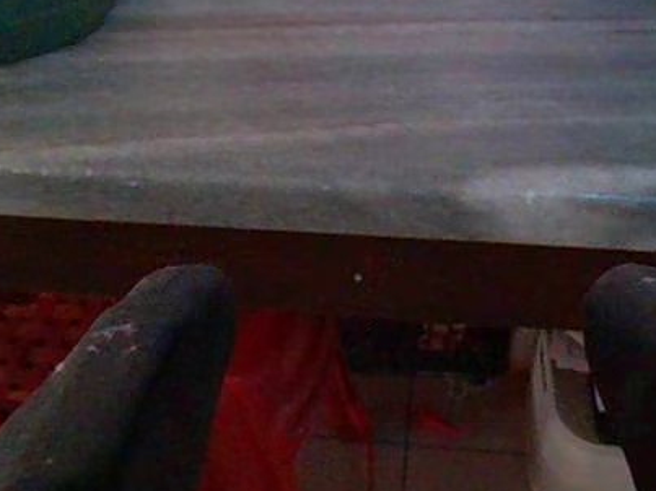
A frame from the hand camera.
<question>which one is more distant point (295, 192) or point (360, 434)</question>
<answer>Point (360, 434).</answer>
<question>From the camera, how far is point (33, 192)? [mm]</question>
<answer>190 millimeters.</answer>
<question>Looking at this photo, what's the depth of point (96, 192)? [mm]</question>
<answer>187 millimeters.</answer>
<question>How far away does point (581, 166) sit from the point where this was shot? [mm]</question>
<answer>174 millimeters.</answer>
<question>For this image, is point (609, 69) less than 360 millimeters away from the camera? Answer yes or no.</question>
<answer>Yes.</answer>
<question>Taking depth into account, what's the distance between point (33, 192) and point (609, 69)? [mm]</question>
<answer>176 millimeters.</answer>
<question>please estimate depth for point (267, 139)
[mm]</question>
<answer>192 millimeters.</answer>
<question>Compute the norm of the vector from point (267, 139) to point (96, 192). [mm]</question>
<answer>49 millimeters.</answer>
